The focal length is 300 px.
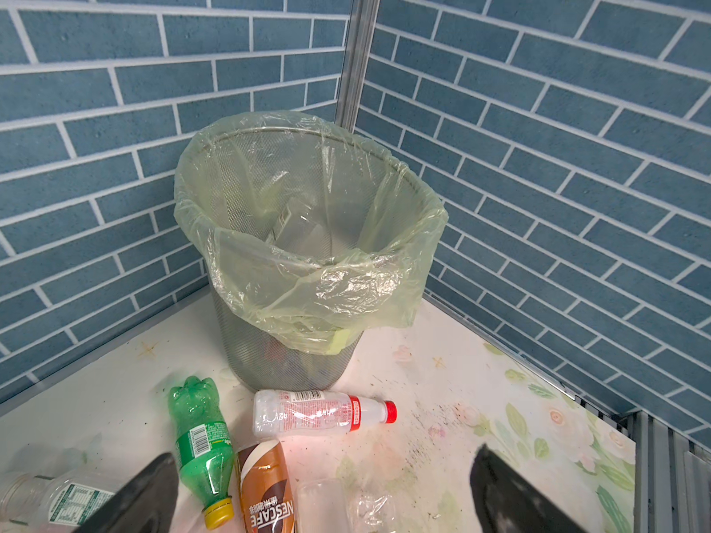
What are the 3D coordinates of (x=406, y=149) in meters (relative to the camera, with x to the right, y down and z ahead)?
(0.097, -0.219, 0.641)

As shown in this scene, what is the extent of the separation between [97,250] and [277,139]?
0.921 ft

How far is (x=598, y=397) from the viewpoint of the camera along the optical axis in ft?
2.05

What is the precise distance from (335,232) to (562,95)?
365 millimetres

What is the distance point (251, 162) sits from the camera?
0.40m

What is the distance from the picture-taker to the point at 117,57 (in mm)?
306

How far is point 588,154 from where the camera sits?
486 mm

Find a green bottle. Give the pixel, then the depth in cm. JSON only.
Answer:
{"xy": [198, 433], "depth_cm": 32.1}

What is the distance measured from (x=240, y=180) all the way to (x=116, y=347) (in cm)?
32.4

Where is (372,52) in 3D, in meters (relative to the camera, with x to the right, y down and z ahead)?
(0.026, -0.373, 0.602)

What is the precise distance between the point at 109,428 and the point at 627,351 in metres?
0.82

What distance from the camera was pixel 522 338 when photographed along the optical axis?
26.13 inches

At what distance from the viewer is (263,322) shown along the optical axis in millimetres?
246

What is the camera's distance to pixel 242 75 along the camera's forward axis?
1.446ft

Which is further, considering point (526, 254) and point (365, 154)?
point (526, 254)

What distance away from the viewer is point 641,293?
517mm

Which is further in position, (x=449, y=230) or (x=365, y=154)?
(x=449, y=230)

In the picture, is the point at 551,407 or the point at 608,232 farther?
the point at 551,407
